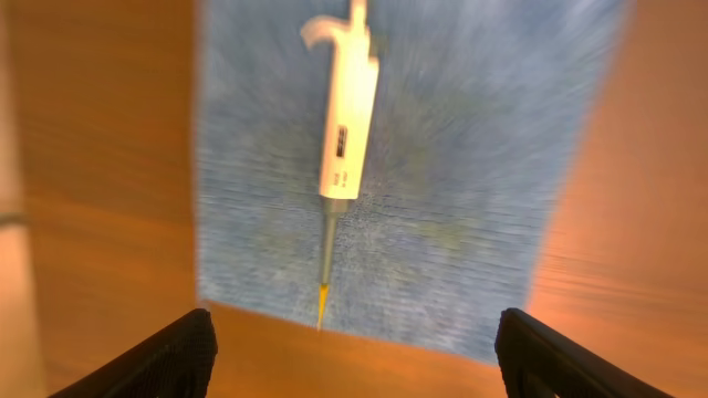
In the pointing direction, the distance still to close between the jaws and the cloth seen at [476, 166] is 19.3 centimeters.
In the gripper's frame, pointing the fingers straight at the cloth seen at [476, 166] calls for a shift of 8.7 centimeters to the right and 2.5 centimeters down.
